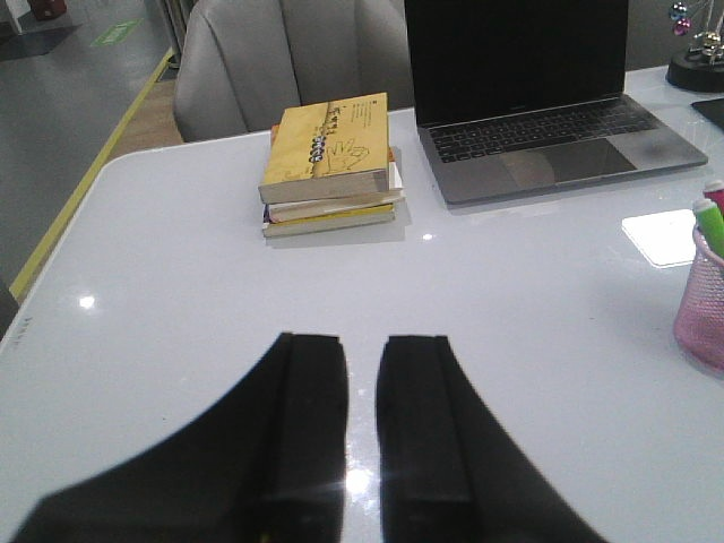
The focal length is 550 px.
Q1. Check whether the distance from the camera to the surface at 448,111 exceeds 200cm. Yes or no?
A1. No.

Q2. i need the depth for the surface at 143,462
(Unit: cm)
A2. 7.0

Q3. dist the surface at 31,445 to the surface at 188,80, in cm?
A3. 72.3

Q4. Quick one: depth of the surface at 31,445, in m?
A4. 0.452

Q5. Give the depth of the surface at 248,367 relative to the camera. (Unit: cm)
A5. 48.9

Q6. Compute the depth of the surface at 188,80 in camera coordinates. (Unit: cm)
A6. 100.8

